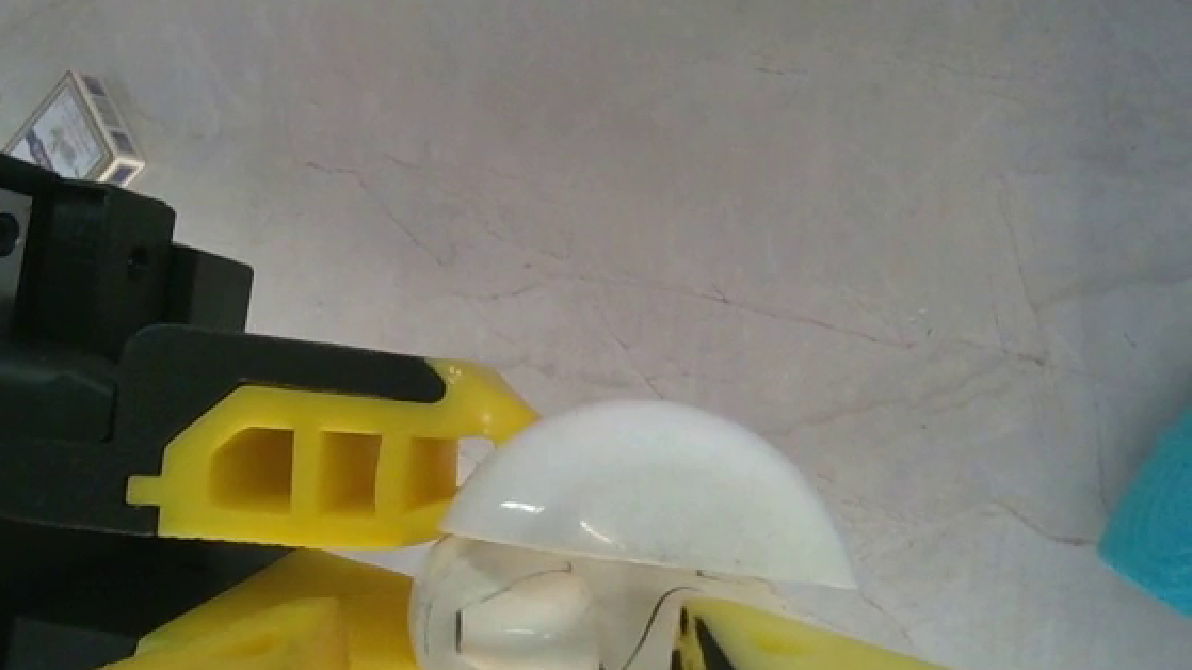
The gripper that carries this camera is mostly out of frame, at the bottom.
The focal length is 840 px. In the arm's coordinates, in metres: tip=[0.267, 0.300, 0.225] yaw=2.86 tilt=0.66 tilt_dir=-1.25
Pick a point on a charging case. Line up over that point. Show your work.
Charging case: pixel (638, 496)
Spot straight below the gripper: (529, 631)
Offset right in the picture ≈ 0.015 m
Offset up in the picture ≈ 0.017 m
Picture right, in the arm's axes = (cos(yaw), sin(yaw)) = (cos(2.86), sin(2.86)) = (-0.961, 0.278)
Picture up, in the arm's axes = (-sin(yaw), cos(yaw)) = (-0.278, -0.961)
Move = offset right × picture right + offset up × picture up = 0.015 × (-0.961, 0.278) + 0.017 × (-0.278, -0.961) = (-0.019, -0.012) m
Target = tip + move = (0.267, 0.300) + (-0.019, -0.012) = (0.248, 0.288) m
Distance to move = √((-0.019)² + (-0.012)²) = 0.022 m
Lined up before the move (within 0.02 m)? 0.022 ≥ 0.02, so no
